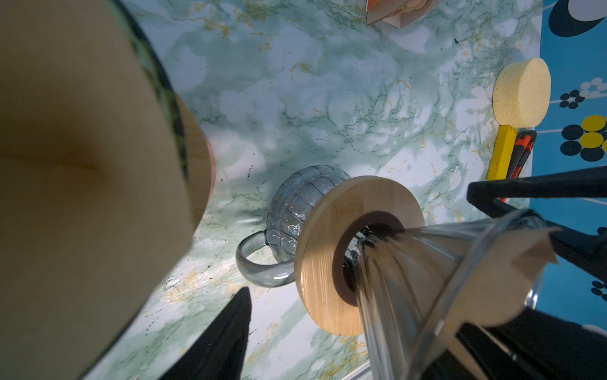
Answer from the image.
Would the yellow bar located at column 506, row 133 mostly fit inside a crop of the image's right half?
yes

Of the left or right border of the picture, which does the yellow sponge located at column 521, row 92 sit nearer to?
right

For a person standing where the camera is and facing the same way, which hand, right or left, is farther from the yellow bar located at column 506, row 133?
left

